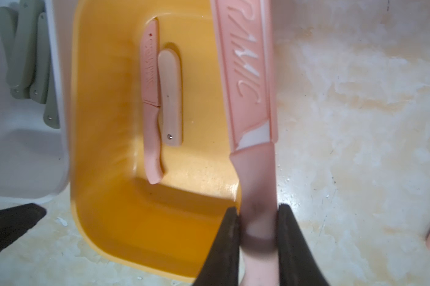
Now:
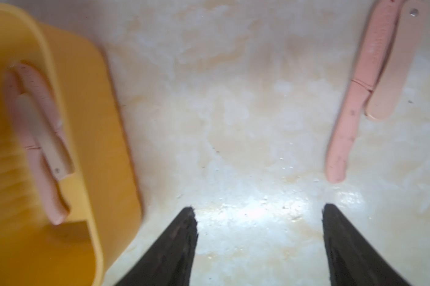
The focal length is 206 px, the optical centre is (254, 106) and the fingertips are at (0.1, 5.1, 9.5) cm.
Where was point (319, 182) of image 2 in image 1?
[414, 243]
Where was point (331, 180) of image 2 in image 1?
out of view
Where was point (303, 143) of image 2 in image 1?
[417, 207]
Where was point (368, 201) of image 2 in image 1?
out of view
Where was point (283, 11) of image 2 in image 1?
out of view
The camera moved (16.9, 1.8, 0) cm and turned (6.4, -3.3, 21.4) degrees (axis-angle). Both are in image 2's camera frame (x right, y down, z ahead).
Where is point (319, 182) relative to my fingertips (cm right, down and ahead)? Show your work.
Same point in image 1: (414, 243)
Lens distortion: small
Without the rotation = (414, 243) rotated by (-6.4, 3.3, -21.4) degrees = (496, 206)
Disparity in x = 496 - 319 = 177 px
Pixels from centre = 496 - 254 = 242 px
Depth = (focal length * move right - pixels from centre * move ahead) / disparity = (206 * 16.9 - 242 * 0) / 177 = (3481.4 - 0) / 177 = 3481.4 / 177 = 19.7 cm
Right of the camera ≈ 6.2 cm
Down from the camera ≈ 6.8 cm
From the fingertips = (right, down, depth) - fingertips = (6.2, 6.8, 19.7) - (0.1, 5.1, 9.5) = (6.1, 1.7, 10.2) cm
Would closing now pinch that exact spot? no
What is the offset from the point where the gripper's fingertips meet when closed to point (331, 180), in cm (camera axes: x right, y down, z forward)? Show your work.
Same point in image 1: out of view, so can't triangulate
Depth by eye ≈ 19.8 cm
Right of the camera ≈ 7.4 cm
Down from the camera ≈ 6.6 cm
From the fingertips = (right, down, depth) - fingertips = (7.4, 6.6, 19.8) - (0.1, 5.1, 9.5) = (7.3, 1.5, 10.3) cm
Would closing now pinch that exact spot? no
